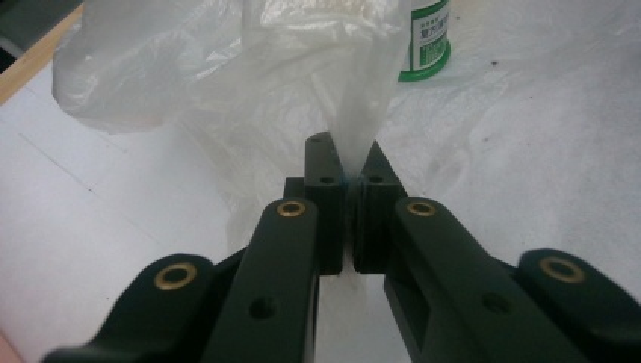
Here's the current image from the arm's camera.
* **spatial distance the surface at column 489, row 248 to the surface at column 123, row 156:** 20.5 cm
* **sensor-to-bottle distance:** 15.5 cm
* **distance from camera to the surface at column 59, row 112:** 23.9 cm
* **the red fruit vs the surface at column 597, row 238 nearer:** can't see any red fruit
